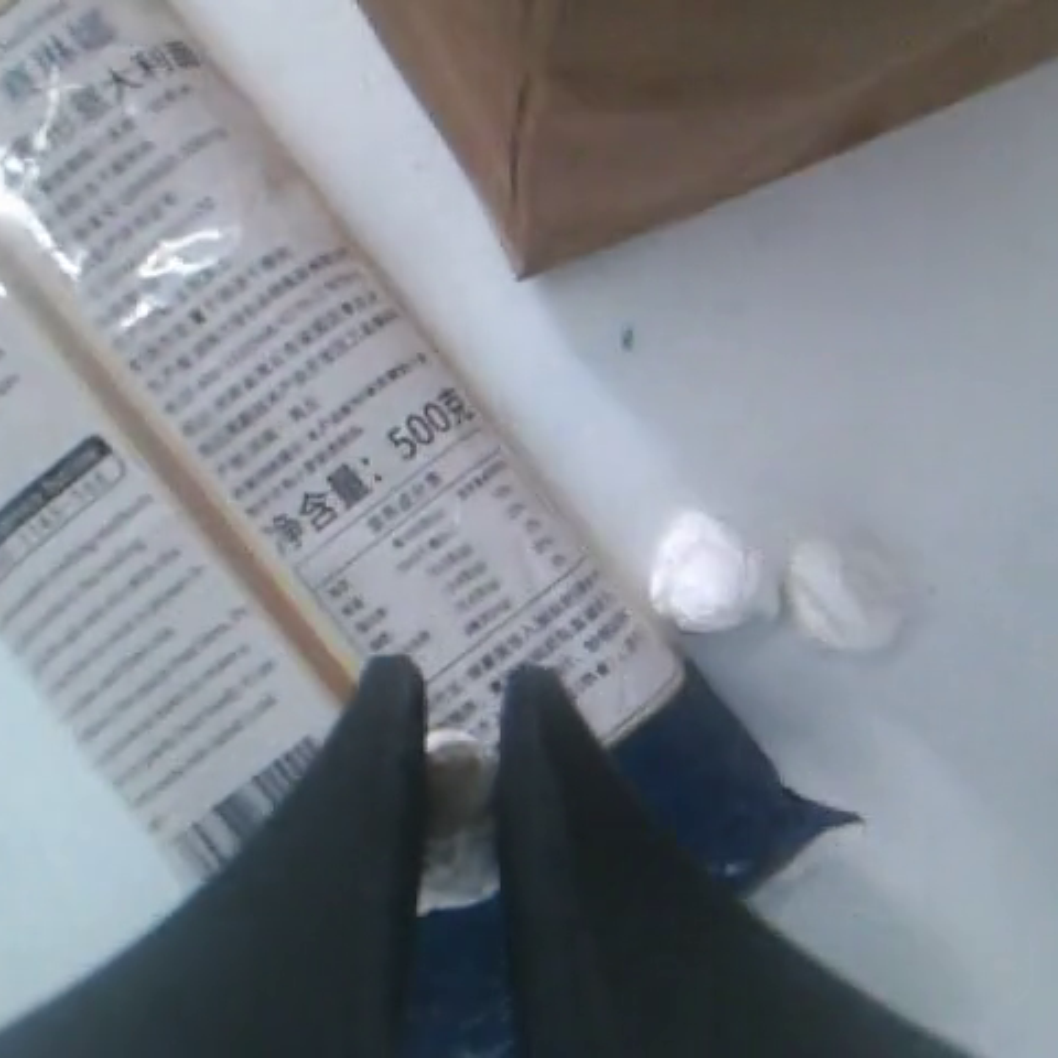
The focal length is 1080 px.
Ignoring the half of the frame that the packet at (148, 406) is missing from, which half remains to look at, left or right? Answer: left
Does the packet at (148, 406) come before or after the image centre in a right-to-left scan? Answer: after
